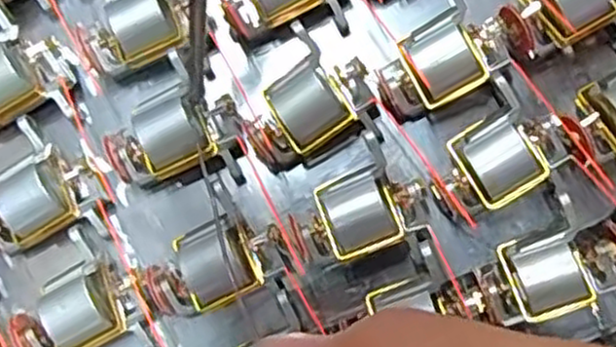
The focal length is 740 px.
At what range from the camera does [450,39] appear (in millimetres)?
173

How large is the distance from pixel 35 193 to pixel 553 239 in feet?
0.40

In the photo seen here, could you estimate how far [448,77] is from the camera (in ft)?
0.57

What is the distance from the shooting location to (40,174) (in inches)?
6.98

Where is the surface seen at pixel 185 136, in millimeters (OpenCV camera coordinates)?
(-29, -9, 176)

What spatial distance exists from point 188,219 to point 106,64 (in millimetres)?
44

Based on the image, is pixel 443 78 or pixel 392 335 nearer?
pixel 392 335

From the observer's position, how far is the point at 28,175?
0.18 metres

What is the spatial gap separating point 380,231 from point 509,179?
3.2 cm

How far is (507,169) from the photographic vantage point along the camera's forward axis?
16.9 centimetres

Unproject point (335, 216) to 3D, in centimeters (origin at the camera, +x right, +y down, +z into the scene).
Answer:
(0.6, 1.0, 17.2)

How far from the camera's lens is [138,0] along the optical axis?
0.594ft

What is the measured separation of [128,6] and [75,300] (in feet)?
0.23

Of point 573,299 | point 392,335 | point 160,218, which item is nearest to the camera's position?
point 392,335

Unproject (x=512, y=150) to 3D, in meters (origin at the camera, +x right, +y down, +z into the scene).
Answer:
(0.047, -0.005, 0.169)

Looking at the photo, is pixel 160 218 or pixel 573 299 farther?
pixel 160 218

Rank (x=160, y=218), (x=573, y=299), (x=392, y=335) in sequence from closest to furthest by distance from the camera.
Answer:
(x=392, y=335), (x=573, y=299), (x=160, y=218)

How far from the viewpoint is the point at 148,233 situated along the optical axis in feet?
0.61

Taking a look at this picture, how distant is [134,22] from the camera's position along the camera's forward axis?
0.18m

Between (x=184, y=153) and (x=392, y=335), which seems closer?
(x=392, y=335)

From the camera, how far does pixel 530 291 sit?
0.17 meters

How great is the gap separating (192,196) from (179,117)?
0.067ft
